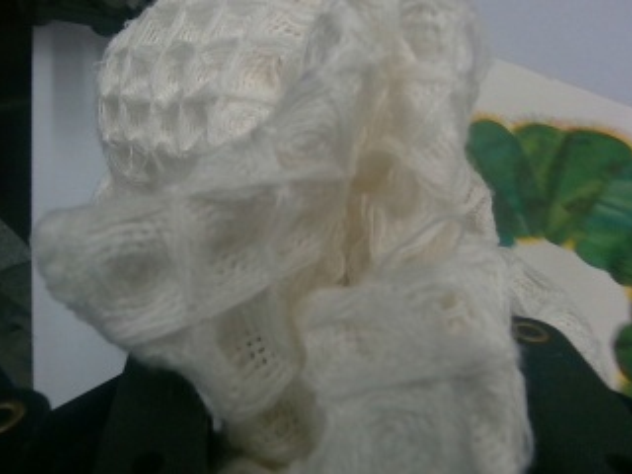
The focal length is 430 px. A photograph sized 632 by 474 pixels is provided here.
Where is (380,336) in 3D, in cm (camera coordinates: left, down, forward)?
(-0.9, 1.4, 6.1)

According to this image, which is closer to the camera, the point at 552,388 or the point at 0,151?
the point at 552,388

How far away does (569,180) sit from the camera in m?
0.129

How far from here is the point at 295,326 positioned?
0.216 feet

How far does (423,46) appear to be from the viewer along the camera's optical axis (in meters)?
0.077

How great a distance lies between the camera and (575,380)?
0.069m

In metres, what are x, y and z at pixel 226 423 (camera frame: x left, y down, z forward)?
(0.013, 0.028, 0.063)

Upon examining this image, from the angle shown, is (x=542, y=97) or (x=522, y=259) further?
(x=542, y=97)

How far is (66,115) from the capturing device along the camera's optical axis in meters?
0.182

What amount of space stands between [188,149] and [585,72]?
14.8 cm

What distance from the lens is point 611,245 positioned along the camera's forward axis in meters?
0.119

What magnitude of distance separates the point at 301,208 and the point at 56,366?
110mm

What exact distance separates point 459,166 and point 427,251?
0.016 metres

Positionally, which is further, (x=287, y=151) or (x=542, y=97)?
(x=542, y=97)

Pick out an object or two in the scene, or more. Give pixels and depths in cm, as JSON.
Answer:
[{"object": "green caterpillar cover", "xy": [595, 208], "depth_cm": 12.4}, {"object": "cloth", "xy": [311, 245], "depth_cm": 6.8}]

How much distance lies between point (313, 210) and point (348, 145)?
0.012 m

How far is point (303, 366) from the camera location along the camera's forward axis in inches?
2.49

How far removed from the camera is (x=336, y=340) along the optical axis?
0.063 m
